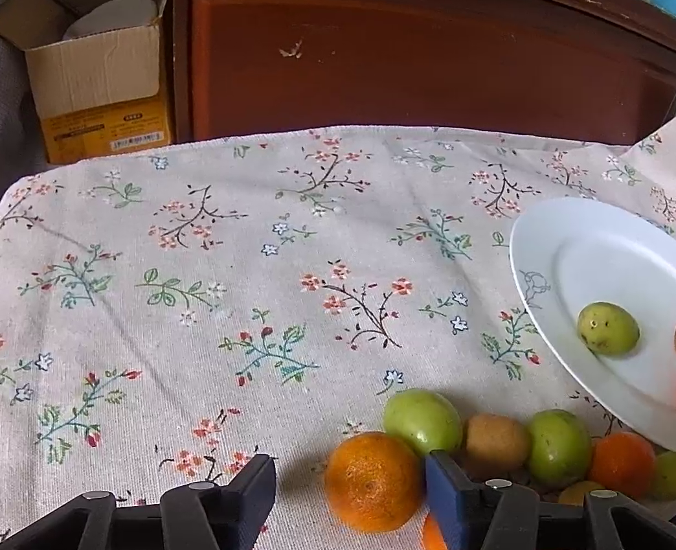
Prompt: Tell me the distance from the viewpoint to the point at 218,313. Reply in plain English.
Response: Roughly 0.222 m from the viewpoint.

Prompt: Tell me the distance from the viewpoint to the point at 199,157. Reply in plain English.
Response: Roughly 0.306 m from the viewpoint.

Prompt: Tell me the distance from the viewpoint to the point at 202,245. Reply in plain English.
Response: Roughly 0.255 m from the viewpoint.

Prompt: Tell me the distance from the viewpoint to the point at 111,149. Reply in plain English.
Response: Roughly 0.437 m from the viewpoint.

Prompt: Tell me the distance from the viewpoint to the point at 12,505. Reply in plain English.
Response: Roughly 0.137 m from the viewpoint.

